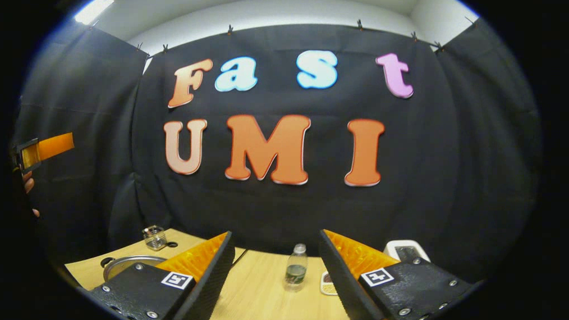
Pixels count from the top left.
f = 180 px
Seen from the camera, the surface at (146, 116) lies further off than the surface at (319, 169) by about 13.3 centimeters.
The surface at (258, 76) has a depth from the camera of 66.6 centimeters.
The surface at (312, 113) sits 64.2 centimeters from the camera.
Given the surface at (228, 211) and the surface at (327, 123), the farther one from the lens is the surface at (228, 211).
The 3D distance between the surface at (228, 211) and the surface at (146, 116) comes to 77.8 centimeters.
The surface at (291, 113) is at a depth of 65.5 centimeters.
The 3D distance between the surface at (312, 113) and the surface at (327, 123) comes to 7.0 centimeters.
